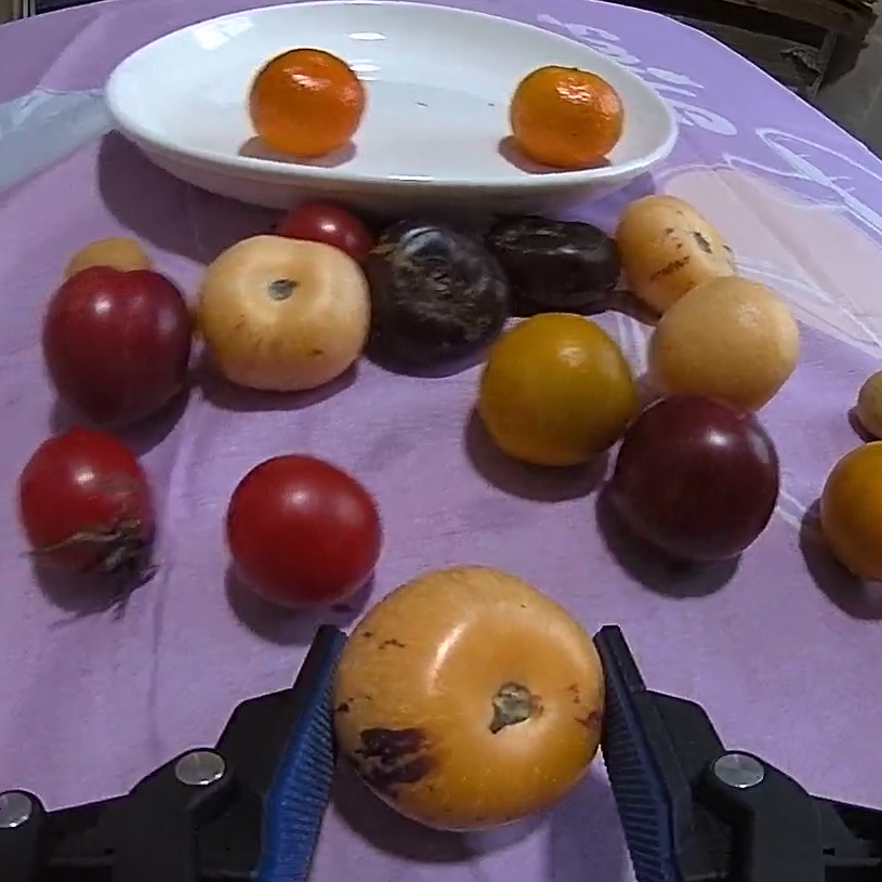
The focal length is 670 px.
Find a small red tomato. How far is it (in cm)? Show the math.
Location: (303, 529)
Edge pixels: (304, 456), (304, 607)
Span in the image = 607 - 456 = 151 px
Real span ≈ 2.9 cm
Distance from the camera = focal length * real span / span in the image = 670 * 2.9 / 151 = 12.9 cm
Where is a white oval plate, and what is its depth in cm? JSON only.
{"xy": [442, 70], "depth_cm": 33.0}
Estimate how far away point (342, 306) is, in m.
0.161
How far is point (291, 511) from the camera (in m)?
0.121
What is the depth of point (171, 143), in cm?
18.0
